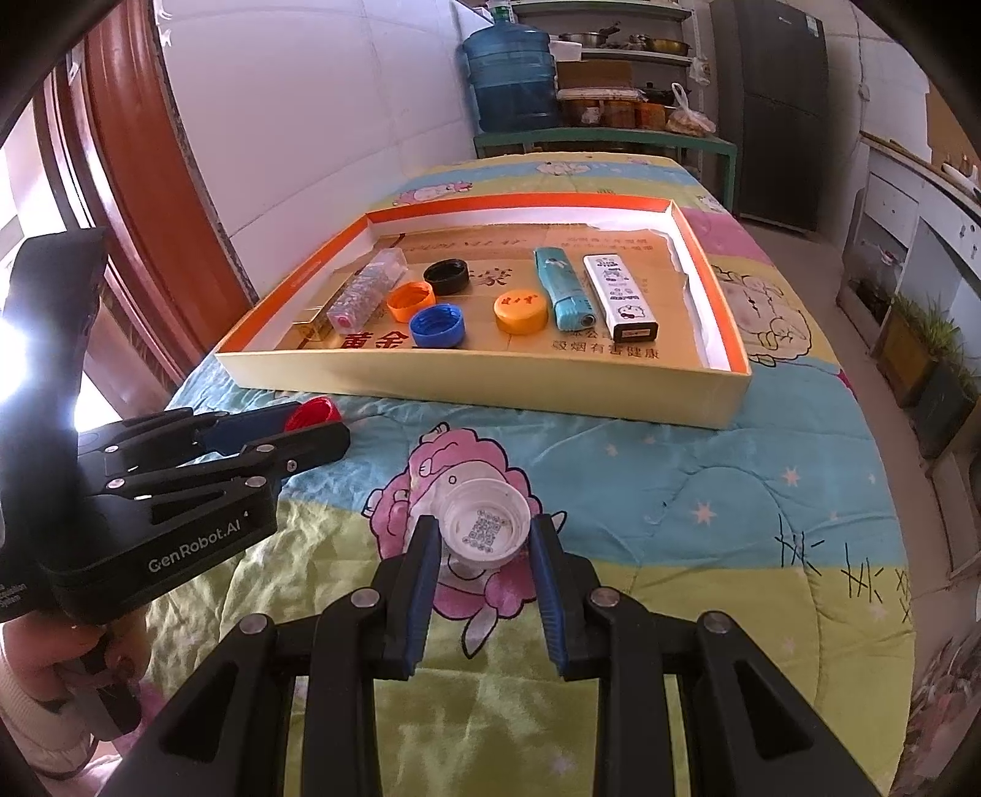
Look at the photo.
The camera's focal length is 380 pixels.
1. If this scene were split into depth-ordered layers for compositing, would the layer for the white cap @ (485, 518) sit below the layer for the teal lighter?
no
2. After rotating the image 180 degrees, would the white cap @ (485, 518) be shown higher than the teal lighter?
yes
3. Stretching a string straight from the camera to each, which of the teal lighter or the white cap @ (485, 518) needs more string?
the teal lighter
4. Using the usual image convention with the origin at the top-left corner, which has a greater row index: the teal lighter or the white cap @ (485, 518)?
the white cap
